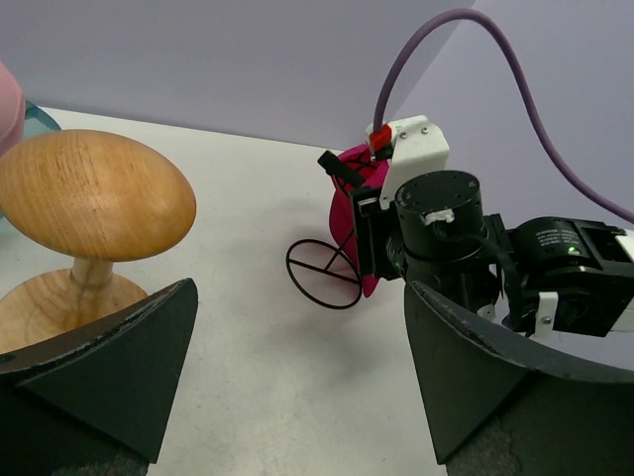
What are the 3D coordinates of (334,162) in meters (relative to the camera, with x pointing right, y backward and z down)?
(0.025, -0.500, -0.103)

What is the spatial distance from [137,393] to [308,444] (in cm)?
39.1

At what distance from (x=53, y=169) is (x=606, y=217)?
820 millimetres

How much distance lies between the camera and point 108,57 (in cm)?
58.2

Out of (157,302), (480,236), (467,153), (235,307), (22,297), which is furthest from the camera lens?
(467,153)

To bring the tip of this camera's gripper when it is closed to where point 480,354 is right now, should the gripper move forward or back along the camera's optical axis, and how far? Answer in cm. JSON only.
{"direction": "back", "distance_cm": 6.8}

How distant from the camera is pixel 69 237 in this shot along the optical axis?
8.93 inches

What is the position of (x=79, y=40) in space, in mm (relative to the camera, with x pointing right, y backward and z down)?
(-335, -548, -288)

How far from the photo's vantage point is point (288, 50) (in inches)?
28.15

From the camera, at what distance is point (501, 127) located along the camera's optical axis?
814 mm

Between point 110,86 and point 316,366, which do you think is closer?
point 316,366

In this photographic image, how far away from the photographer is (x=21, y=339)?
1.137ft

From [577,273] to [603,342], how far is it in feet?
1.958

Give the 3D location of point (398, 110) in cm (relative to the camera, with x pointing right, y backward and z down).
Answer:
(21.5, -99.9, -33.9)

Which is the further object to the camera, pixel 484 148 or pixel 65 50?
pixel 484 148

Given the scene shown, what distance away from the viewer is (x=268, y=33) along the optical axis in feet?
2.200

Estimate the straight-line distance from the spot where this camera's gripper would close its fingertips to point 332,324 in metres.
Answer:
0.447

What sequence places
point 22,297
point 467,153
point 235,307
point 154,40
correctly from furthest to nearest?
point 467,153
point 154,40
point 235,307
point 22,297

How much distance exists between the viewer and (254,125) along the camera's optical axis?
0.817m

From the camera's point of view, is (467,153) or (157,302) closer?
(157,302)

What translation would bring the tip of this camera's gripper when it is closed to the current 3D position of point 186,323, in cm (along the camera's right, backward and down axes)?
(-4.0, 1.2, 1.2)

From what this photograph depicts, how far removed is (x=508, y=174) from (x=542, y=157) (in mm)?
70

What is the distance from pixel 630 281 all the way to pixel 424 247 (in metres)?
0.132

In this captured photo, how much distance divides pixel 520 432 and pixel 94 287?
0.334 meters

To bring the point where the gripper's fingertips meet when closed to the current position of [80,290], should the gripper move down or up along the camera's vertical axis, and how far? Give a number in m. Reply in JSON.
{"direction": "down", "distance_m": 0.022}

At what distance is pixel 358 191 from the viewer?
37.3 centimetres

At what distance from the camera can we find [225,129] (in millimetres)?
790
